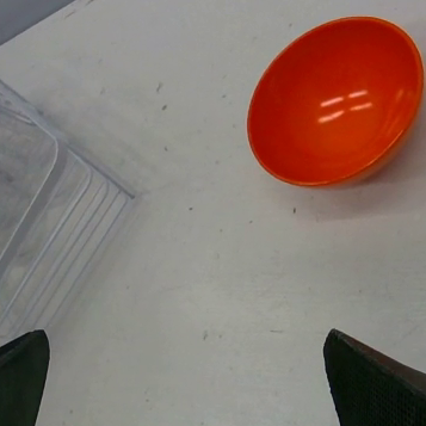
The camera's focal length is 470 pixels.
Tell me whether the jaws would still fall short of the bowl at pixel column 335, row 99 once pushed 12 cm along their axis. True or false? True.
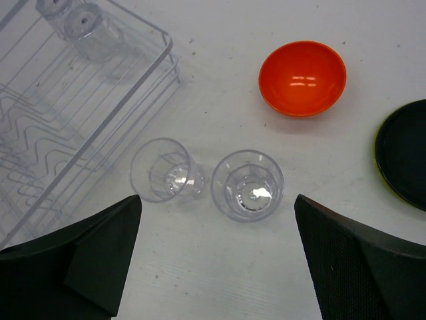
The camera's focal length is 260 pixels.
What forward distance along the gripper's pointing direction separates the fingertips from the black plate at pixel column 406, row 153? I'd say 13.5 cm.
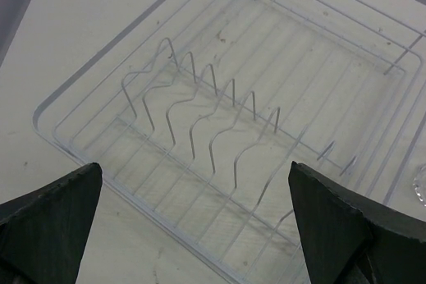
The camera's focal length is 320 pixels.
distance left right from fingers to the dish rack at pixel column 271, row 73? From here, 9.8 cm to the right.
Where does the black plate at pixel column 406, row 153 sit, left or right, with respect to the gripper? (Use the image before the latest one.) Right, I think.
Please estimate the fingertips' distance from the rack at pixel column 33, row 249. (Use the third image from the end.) I estimate 43.3 cm.
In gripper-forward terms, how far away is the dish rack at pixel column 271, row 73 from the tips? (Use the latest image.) About 29.0 cm.
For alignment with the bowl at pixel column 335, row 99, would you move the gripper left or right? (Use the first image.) right
